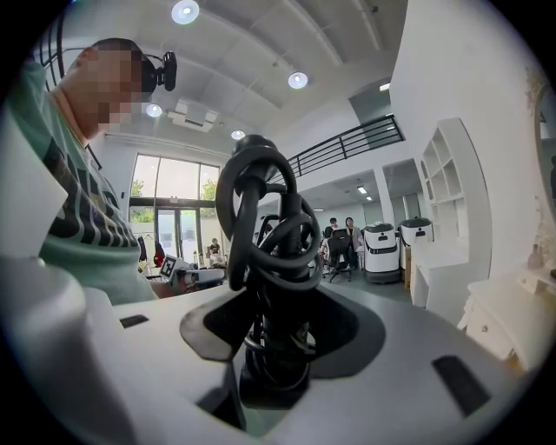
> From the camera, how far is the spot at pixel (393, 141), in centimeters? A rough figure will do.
238
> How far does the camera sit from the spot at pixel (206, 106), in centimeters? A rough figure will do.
341
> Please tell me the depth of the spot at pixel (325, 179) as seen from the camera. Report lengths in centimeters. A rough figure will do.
368
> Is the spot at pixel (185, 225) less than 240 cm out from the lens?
No
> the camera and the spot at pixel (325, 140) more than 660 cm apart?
No
